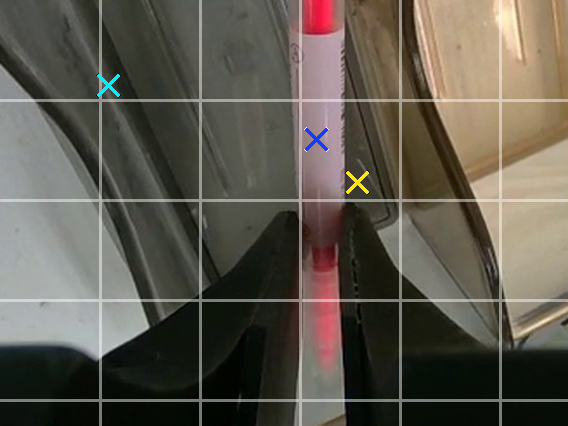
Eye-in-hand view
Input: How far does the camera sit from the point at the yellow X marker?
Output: About 0.218 m from the camera.
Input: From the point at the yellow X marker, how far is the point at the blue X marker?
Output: Estimated: 0.097 m.
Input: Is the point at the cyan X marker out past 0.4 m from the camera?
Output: no
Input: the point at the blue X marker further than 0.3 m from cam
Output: no
